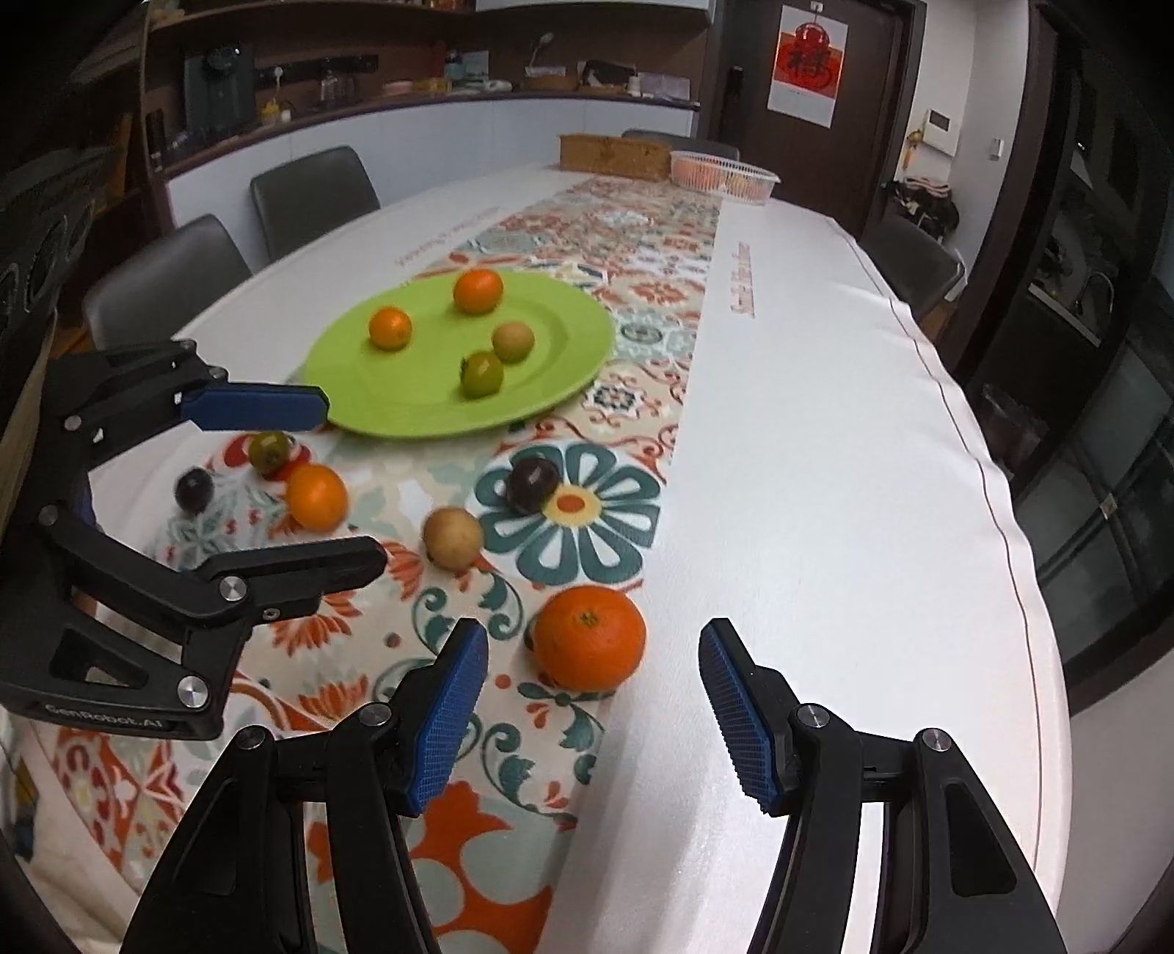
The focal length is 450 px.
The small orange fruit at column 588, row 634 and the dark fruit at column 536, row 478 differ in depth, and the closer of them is the small orange fruit.
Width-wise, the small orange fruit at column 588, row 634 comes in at 40 mm.
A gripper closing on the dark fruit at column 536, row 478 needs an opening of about 22 mm.
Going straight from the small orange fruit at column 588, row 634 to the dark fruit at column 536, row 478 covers 84 mm.
